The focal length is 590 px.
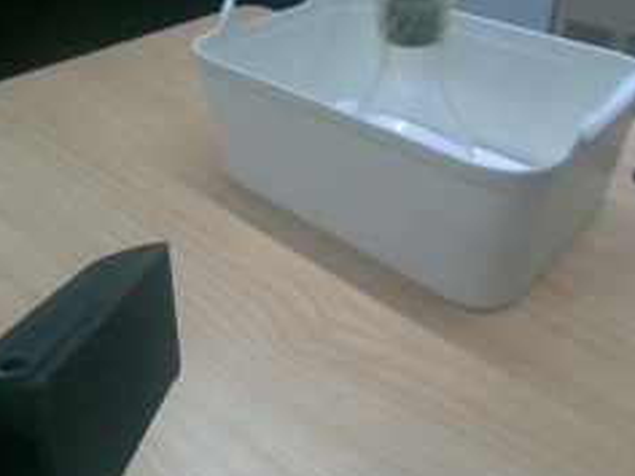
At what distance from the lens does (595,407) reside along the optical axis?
26.3 cm

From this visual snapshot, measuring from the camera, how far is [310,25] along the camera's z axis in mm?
456

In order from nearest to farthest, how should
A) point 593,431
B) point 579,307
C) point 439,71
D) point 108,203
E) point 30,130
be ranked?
point 593,431 → point 579,307 → point 439,71 → point 108,203 → point 30,130

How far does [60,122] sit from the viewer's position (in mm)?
513

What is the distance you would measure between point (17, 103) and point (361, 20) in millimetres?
317

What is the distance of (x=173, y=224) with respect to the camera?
390 millimetres

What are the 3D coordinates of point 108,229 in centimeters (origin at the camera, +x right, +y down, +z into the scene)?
(-13.4, -0.5, 39.0)

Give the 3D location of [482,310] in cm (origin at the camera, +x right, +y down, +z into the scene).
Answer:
(9.1, 4.0, 31.4)

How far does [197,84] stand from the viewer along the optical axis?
562 millimetres

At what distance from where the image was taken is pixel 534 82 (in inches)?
15.57

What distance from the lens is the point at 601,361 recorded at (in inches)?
11.12

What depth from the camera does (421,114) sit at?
1.159ft

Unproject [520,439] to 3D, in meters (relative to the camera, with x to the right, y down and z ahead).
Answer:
(0.090, 0.090, 0.253)

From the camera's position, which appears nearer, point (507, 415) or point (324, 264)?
point (507, 415)

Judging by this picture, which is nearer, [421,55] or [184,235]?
[421,55]

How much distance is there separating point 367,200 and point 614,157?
0.156 m

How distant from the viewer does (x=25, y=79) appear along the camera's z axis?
0.584 metres

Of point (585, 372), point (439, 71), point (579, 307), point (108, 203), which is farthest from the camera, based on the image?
point (108, 203)

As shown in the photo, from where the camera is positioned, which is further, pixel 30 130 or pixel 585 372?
pixel 30 130

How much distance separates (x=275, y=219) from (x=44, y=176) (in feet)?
0.603

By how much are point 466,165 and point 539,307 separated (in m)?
0.106

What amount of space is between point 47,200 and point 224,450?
24.6cm

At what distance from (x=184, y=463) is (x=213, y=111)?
227 millimetres
